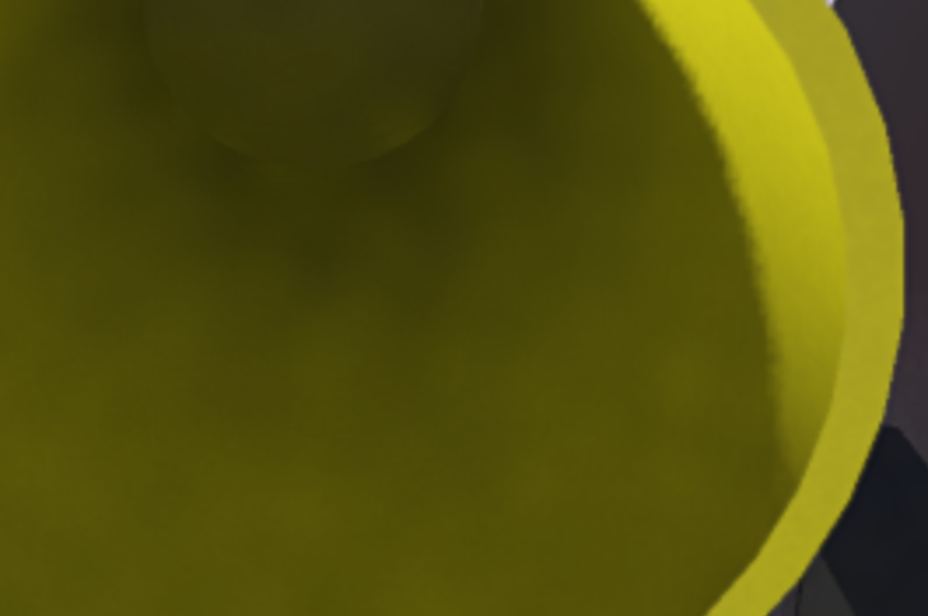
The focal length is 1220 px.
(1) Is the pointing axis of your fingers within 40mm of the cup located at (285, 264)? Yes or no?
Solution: Yes.
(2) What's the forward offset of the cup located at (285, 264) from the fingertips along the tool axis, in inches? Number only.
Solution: 0.7
